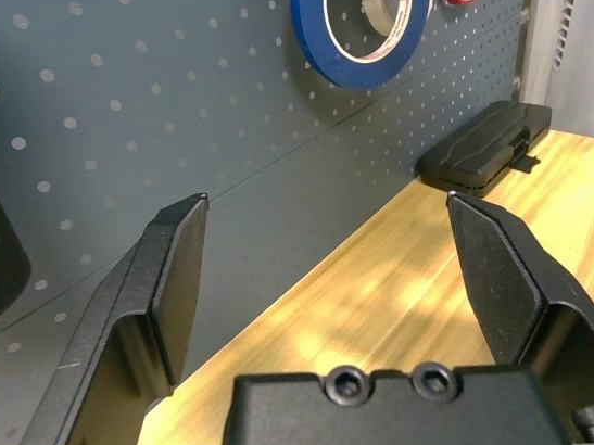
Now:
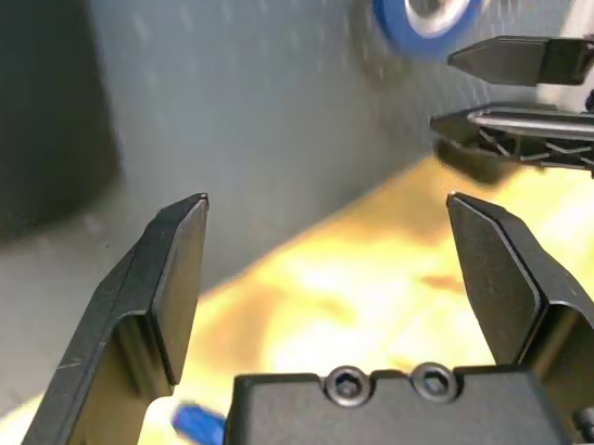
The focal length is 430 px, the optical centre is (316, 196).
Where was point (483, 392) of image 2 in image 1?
on the gripper
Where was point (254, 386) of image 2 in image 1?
on the gripper
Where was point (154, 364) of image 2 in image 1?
on the gripper
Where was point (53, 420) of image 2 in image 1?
on the gripper
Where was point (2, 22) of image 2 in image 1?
out of view
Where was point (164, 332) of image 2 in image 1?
on the gripper
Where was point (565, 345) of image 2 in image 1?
on the gripper
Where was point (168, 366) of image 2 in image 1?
on the gripper
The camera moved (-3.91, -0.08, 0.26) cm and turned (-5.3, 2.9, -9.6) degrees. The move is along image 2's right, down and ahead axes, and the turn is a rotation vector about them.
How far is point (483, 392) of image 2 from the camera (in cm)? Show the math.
Same point in image 1: it moves with the camera, so can't triangulate
Depth ≈ 6.0 cm
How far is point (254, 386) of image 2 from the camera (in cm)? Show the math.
Same point in image 1: it moves with the camera, so can't triangulate
Depth ≈ 6.1 cm
